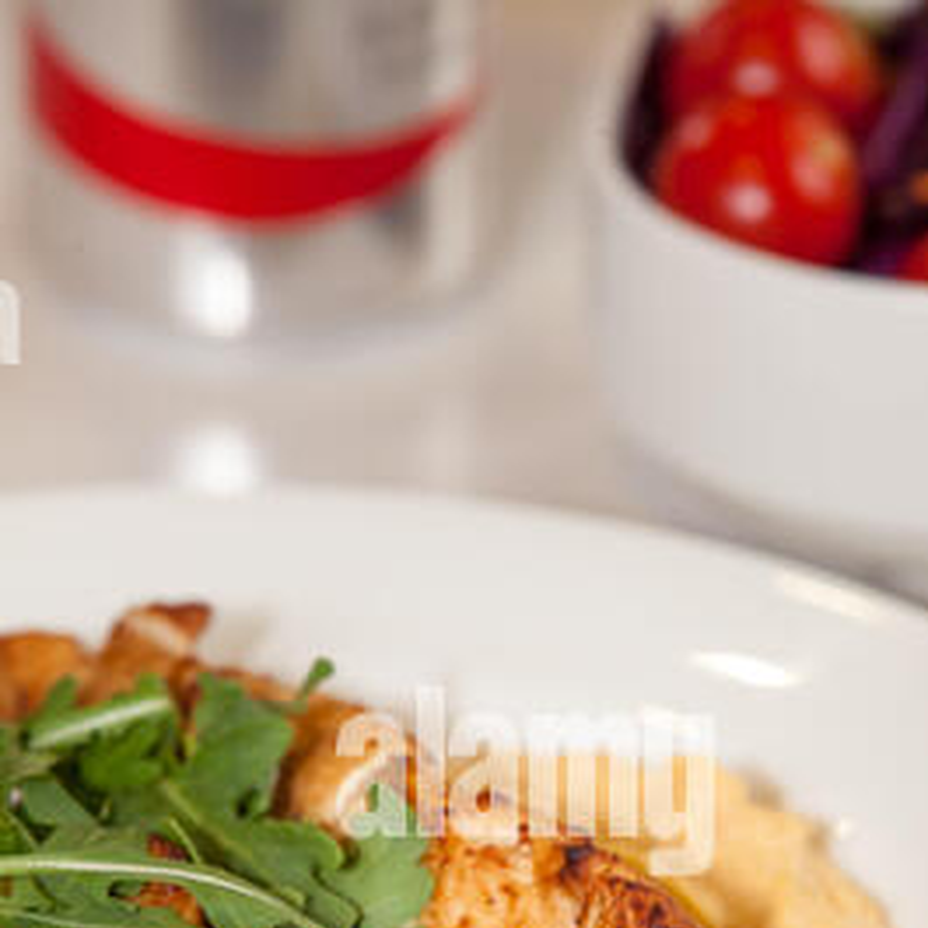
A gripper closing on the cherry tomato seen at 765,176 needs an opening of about 25 millimeters.
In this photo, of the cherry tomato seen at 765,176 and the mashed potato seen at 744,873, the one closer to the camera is the mashed potato.
